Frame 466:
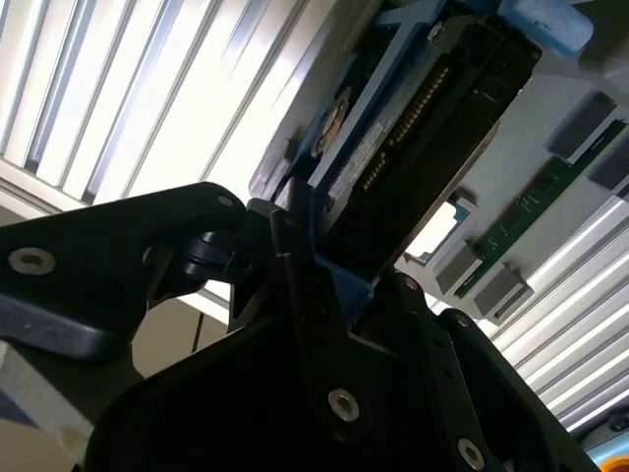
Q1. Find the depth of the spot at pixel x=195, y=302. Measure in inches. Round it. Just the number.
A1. 12

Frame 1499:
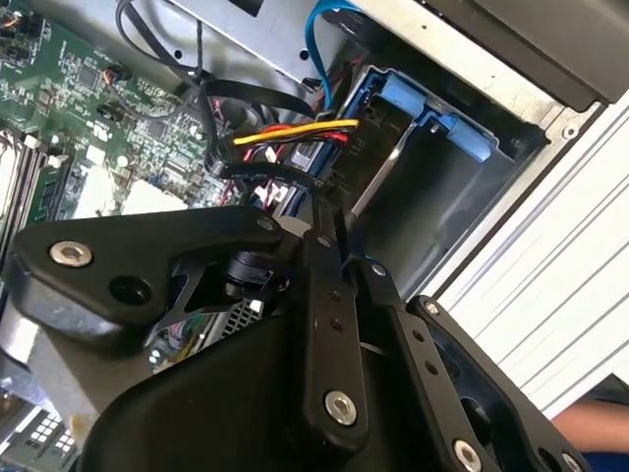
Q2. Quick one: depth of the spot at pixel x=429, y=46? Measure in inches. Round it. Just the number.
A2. 5

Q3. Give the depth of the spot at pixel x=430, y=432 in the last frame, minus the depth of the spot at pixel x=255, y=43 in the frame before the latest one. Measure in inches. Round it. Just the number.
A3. -6

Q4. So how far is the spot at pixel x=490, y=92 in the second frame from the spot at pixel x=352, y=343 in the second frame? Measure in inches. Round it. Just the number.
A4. 4

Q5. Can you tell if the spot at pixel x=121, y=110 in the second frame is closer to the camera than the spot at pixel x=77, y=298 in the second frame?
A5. No

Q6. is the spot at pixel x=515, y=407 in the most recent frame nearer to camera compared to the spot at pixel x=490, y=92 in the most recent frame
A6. Yes

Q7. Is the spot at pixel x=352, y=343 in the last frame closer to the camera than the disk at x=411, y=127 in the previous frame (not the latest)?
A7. Yes

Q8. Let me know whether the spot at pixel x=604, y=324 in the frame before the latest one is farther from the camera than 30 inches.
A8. No

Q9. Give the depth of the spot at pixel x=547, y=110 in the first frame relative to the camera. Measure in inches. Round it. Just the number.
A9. 9

